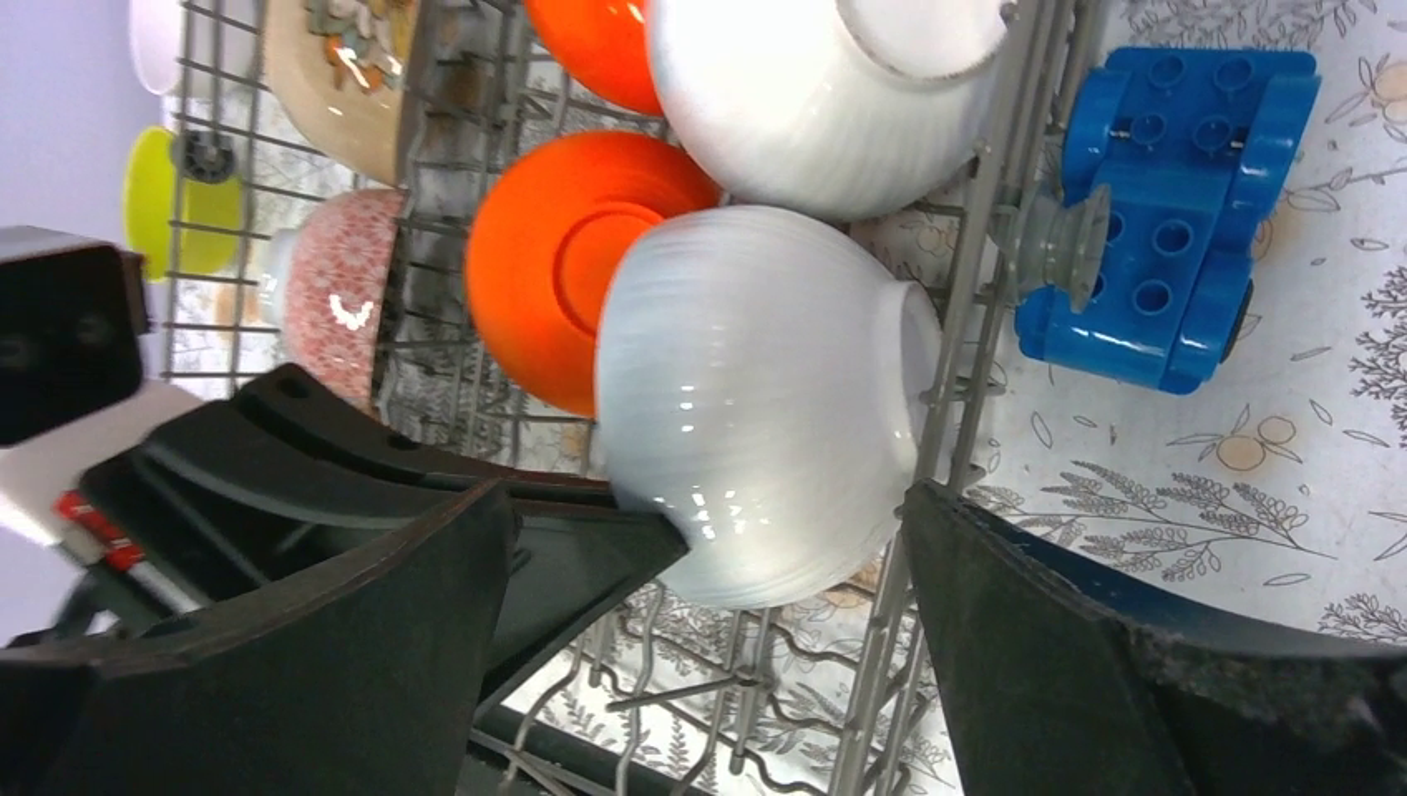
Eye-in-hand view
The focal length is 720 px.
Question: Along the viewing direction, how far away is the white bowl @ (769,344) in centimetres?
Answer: 18.1 centimetres

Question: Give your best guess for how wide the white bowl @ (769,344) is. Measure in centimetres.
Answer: 8.5 centimetres

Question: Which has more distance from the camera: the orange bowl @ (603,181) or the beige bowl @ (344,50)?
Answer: the beige bowl

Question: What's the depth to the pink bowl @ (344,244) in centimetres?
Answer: 32.3 centimetres

